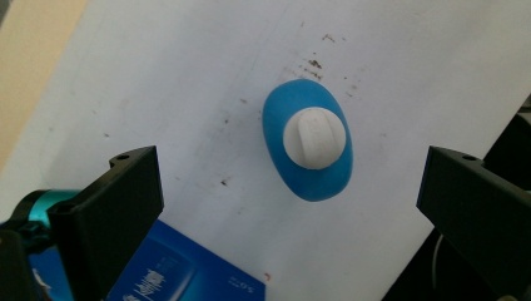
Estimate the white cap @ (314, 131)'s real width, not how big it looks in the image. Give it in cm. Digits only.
3.1

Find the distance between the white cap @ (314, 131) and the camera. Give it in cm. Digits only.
13.1

